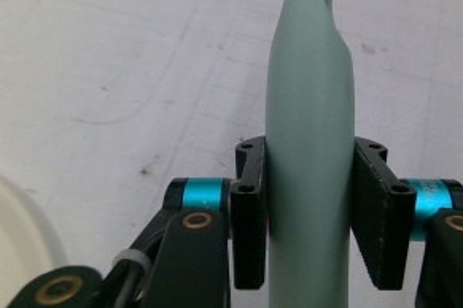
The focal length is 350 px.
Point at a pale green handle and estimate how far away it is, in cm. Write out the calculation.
Position in the image: (309, 88)
Edges: (268, 149), (352, 149)
Apparent span = 352 - 268 = 84 px
True span ≈ 2.0 cm
Distance = focal length * true span / apparent span = 350 * 2.0 / 84 = 8.3 cm
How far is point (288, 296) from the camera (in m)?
0.087
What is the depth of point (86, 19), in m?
0.217
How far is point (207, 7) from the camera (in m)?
0.222
